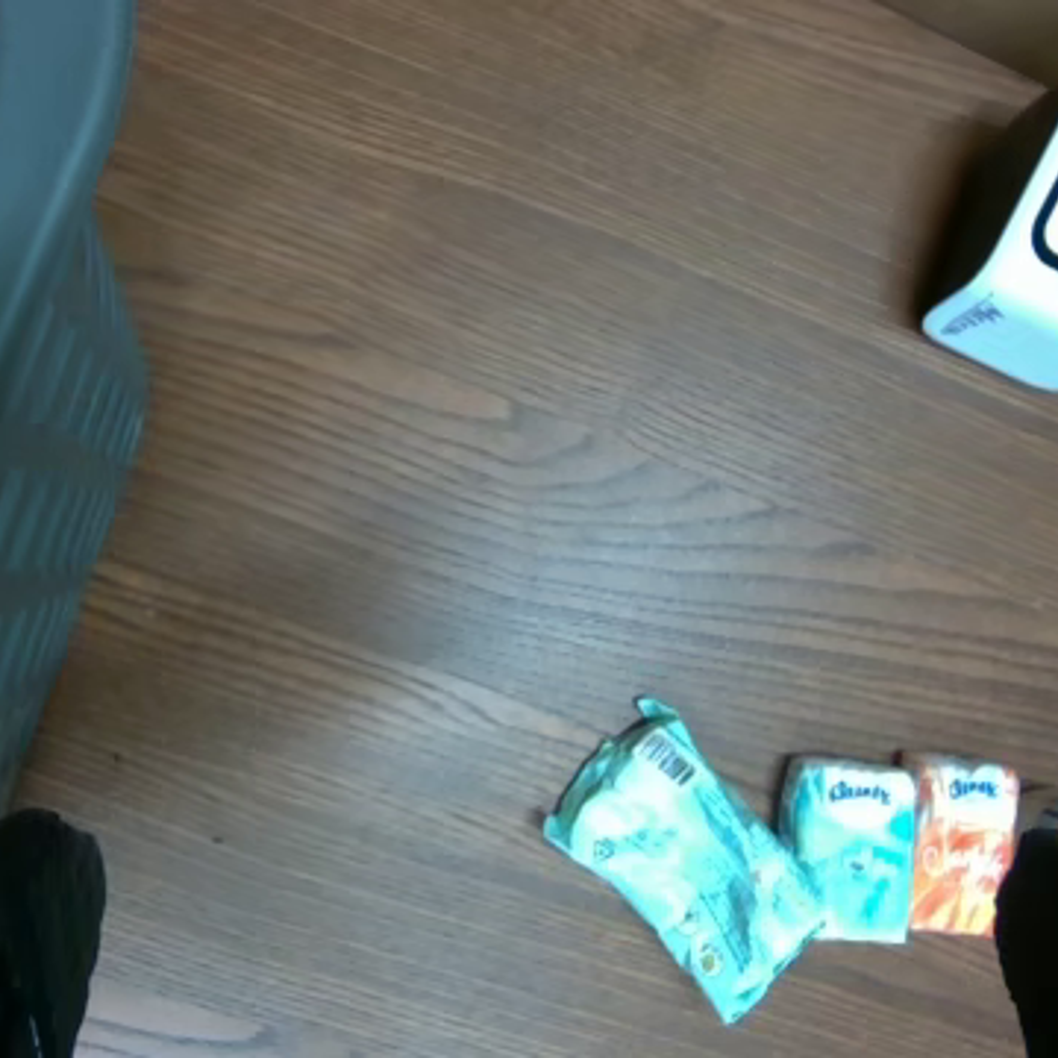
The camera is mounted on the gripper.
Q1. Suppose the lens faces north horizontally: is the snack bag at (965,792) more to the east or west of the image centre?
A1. east

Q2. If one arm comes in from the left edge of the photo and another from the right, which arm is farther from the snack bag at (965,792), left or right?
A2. left

